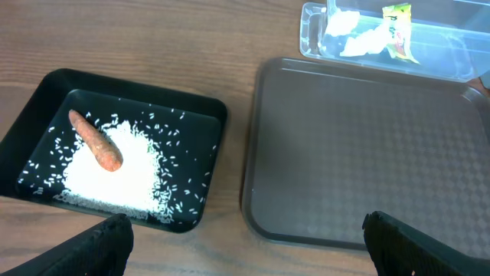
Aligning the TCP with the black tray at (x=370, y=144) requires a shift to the right.
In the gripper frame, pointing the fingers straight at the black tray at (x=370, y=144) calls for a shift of 19.5 cm to the right and 10.9 cm down.
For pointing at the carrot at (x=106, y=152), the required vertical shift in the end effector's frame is down.
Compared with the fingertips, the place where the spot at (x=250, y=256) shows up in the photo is lower.
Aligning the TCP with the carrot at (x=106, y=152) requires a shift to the left.
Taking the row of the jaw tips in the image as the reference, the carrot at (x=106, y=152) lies above it.
